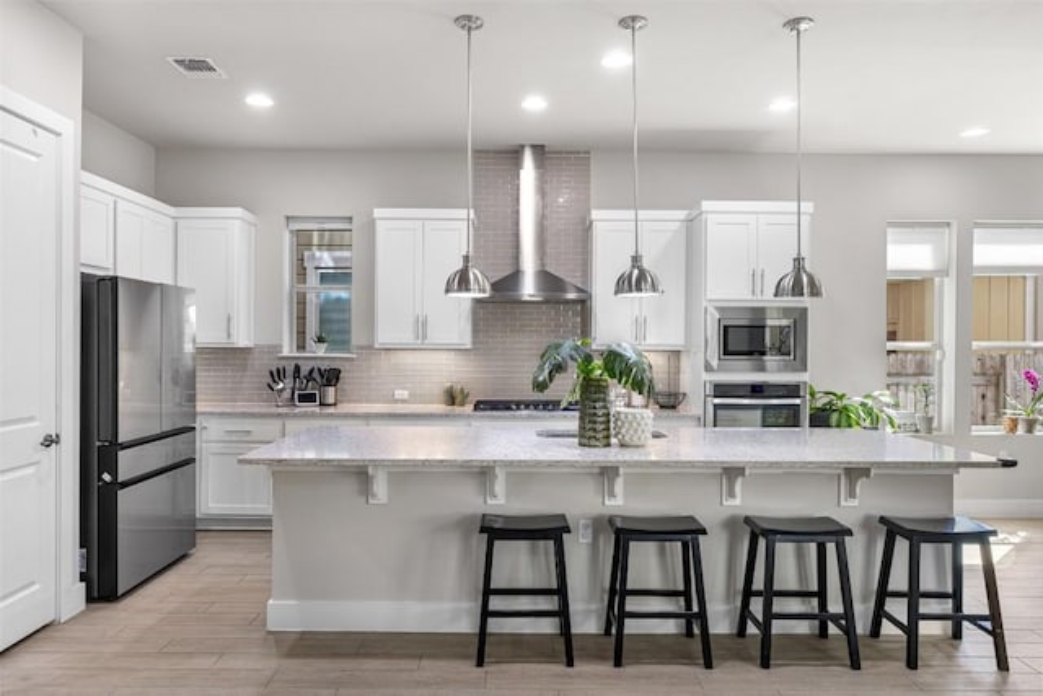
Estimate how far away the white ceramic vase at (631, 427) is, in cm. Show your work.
Edges: (613, 427), (653, 427)
Actual size ≈ 18.3 cm
Size in pixels = 653 - 613 = 40 px
Focal length ≈ 750 px
Distance from the camera = focal length * actual size / size in pixels = 750 * 18.3 / 40 = 343.1 cm
